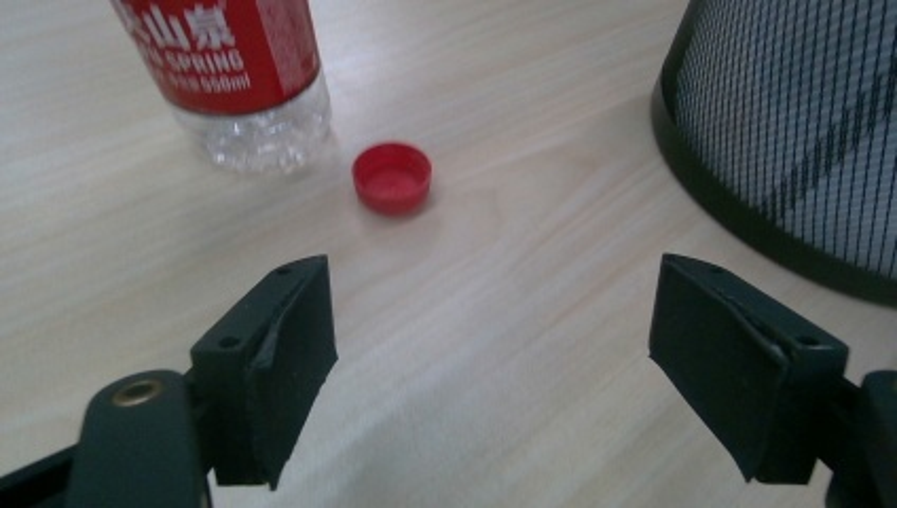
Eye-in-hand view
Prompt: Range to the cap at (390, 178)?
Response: about 20.1 centimetres

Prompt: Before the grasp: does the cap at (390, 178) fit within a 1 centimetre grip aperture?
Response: no

